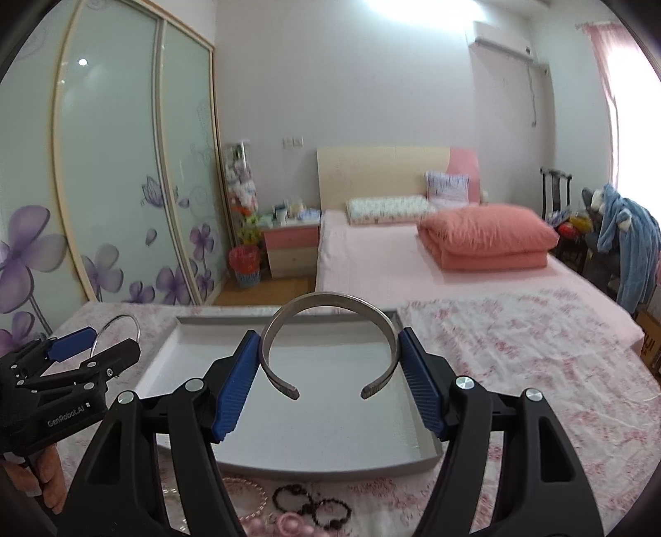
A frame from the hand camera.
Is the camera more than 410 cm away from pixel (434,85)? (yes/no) No.
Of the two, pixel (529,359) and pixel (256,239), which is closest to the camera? Pixel (529,359).
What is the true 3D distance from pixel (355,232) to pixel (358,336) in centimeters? About 138.5 cm.
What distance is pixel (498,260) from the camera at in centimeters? About 101.9 cm.
